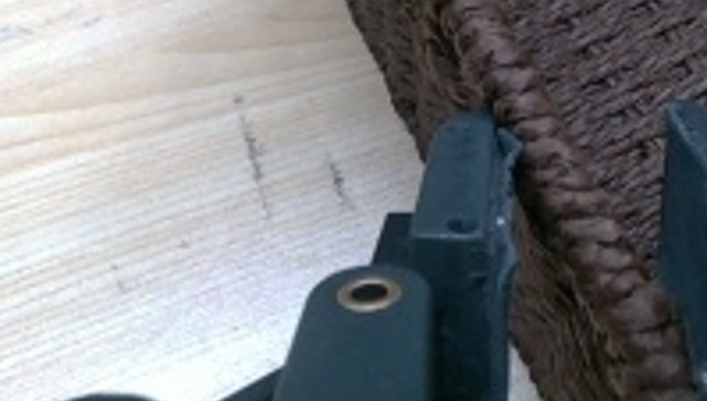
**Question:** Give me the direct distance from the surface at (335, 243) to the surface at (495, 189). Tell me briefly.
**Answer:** approx 13.6 centimeters

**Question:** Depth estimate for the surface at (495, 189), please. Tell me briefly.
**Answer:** Roughly 8.7 centimeters from the viewpoint.

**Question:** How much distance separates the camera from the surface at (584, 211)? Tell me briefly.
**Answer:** The surface at (584, 211) sits about 9.2 centimeters away.

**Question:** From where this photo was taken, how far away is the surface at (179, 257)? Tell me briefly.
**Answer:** Maybe 22.7 centimeters.

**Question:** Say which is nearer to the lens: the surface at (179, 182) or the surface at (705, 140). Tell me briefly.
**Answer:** That would be the surface at (705, 140).

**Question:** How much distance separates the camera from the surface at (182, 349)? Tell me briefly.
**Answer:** It's roughly 21.7 centimeters from the lens.

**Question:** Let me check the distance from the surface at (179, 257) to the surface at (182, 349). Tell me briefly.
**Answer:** About 2.5 centimeters apart.

